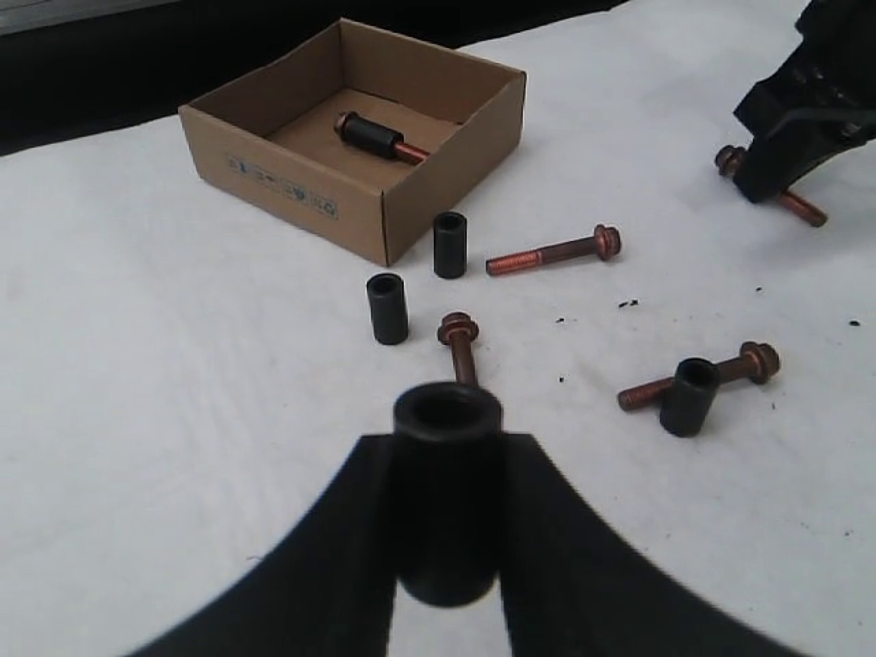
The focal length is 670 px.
<question>Tell me the coordinates of the copper bolt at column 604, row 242 in the camera's frame of reference, where the axes are x right, y down, z forward, in inches.</question>
<answer>[3.5, -1.2, 14.3]</answer>
